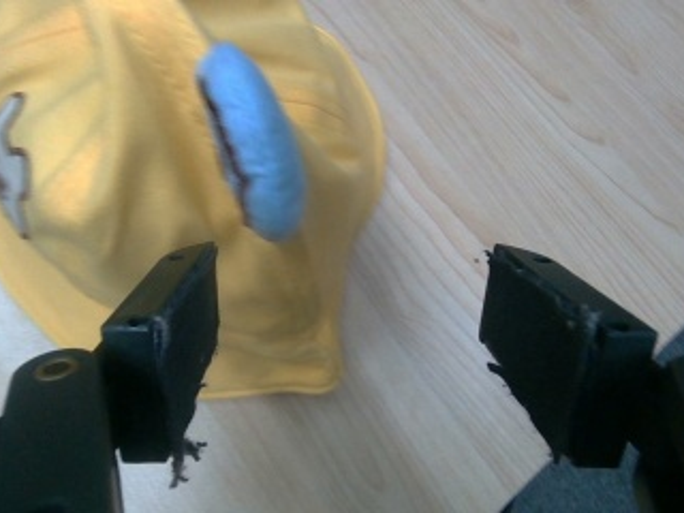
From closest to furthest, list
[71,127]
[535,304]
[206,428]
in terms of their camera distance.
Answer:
[535,304]
[71,127]
[206,428]

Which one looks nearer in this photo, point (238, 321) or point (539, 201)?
point (238, 321)

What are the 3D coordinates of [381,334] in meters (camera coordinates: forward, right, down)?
(0.235, 0.019, 0.039)

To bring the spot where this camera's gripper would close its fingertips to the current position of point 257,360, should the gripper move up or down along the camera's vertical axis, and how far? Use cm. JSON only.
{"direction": "down", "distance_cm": 3.8}

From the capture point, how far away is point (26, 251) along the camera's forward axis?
0.649 ft

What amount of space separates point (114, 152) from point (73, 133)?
0.02 meters

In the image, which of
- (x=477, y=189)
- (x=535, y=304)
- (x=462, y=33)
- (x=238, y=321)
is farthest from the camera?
(x=462, y=33)

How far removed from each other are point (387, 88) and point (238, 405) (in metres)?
0.19

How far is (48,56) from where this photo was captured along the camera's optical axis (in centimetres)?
13.4

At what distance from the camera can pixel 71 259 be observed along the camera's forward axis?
132 millimetres

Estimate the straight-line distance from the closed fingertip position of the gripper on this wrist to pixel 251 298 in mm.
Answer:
50

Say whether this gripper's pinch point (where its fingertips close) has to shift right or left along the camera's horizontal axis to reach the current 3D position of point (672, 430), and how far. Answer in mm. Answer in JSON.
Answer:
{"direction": "right", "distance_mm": 42}

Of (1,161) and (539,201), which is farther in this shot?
(539,201)

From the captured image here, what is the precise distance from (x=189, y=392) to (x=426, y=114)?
9.10 inches

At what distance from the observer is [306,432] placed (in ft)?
0.70

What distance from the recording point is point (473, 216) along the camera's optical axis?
0.26m

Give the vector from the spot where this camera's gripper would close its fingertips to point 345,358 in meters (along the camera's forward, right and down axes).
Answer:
(0.115, 0.001, 0.043)

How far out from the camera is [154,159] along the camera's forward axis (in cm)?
12.2

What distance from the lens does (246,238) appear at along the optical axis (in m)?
0.14

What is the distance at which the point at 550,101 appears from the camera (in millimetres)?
293

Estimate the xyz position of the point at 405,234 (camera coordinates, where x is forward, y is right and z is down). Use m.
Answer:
(0.251, 0.033, -0.012)

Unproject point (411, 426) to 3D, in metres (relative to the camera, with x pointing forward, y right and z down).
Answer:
(0.227, 0.033, 0.082)

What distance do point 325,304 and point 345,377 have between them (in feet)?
0.21

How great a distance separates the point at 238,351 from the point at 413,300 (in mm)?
96

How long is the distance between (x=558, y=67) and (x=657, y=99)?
70 mm

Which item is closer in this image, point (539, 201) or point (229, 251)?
point (229, 251)

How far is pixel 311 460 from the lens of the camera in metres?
0.21
